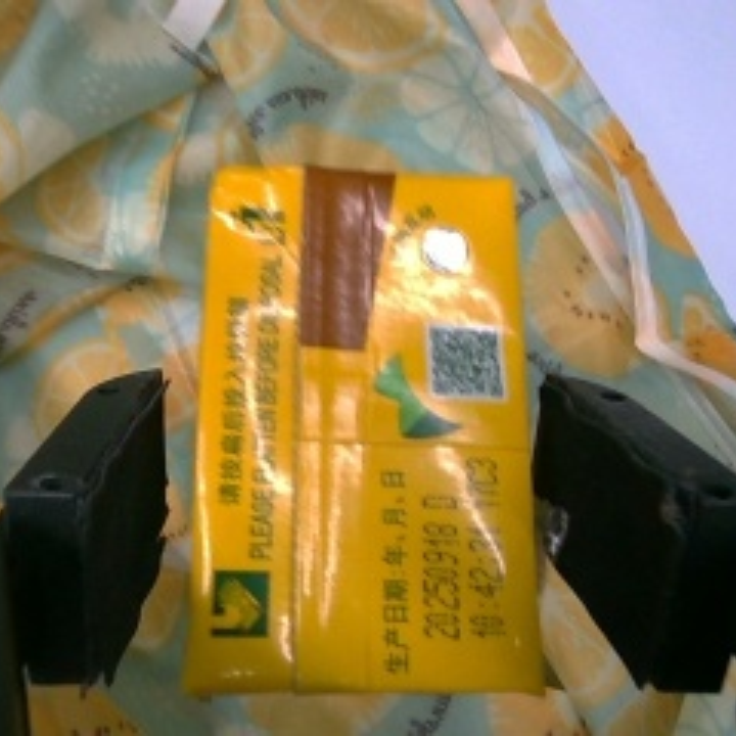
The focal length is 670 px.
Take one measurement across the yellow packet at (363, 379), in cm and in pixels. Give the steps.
True size ~ 7.4 cm
Edge pixels: (363, 176), (363, 688)
Apparent size = 688 - 176 = 512 px
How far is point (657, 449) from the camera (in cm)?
7.7
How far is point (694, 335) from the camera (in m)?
0.175
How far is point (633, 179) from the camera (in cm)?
17.6
